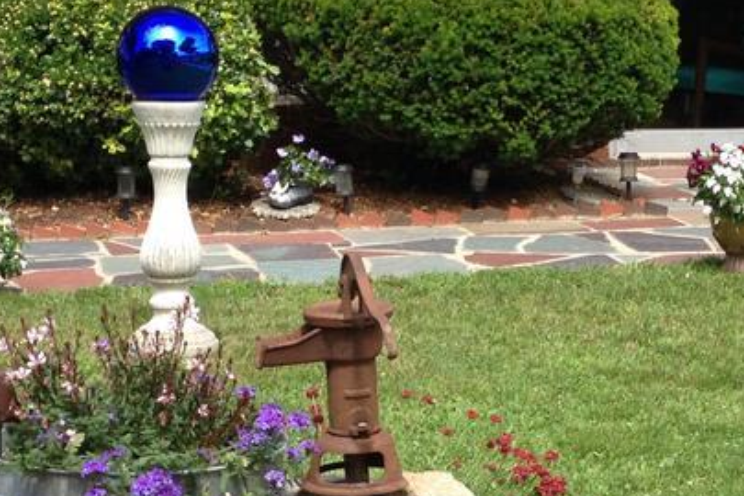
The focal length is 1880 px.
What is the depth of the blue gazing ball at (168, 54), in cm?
406.2
